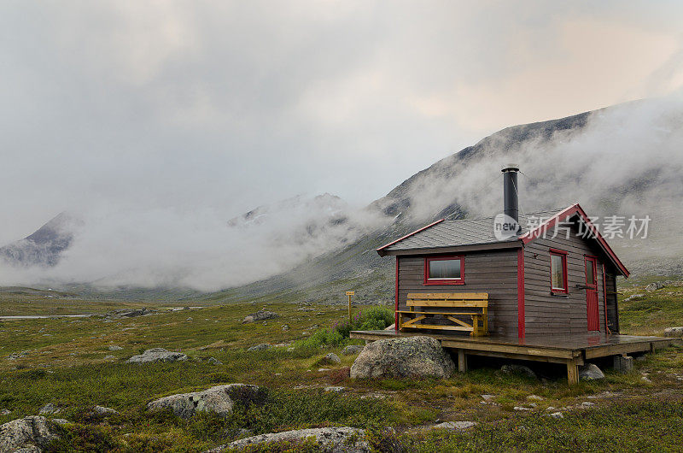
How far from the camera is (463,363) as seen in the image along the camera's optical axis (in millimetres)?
16344

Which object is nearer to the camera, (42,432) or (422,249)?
(42,432)

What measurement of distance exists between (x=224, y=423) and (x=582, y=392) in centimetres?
1041

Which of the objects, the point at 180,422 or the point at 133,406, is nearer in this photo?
the point at 180,422

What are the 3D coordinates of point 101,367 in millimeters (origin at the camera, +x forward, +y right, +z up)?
(21203, -11845, -6922)

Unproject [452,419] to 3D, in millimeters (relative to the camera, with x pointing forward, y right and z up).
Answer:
(10375, 2666, -4643)

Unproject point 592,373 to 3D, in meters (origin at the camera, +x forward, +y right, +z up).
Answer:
(14.56, 8.48, -4.96)

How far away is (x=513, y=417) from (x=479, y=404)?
5.57ft

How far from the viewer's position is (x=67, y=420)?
305 inches

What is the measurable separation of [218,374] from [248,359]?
6739mm

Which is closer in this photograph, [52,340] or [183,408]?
[183,408]

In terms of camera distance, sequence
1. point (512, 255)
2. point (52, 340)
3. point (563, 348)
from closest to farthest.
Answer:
point (563, 348), point (512, 255), point (52, 340)

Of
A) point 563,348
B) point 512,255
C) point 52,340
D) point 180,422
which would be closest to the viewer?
point 180,422

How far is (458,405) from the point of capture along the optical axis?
38.1 feet

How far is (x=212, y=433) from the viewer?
816 centimetres

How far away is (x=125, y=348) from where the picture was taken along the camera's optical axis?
3697 cm

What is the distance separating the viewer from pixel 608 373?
1573cm

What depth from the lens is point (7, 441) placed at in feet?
19.1

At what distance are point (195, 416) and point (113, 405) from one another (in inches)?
149

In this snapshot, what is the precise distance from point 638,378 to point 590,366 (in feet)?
5.04

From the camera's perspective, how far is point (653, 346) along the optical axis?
18281 millimetres

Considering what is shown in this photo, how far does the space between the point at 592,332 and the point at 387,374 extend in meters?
13.1

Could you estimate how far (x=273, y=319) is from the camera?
68812mm
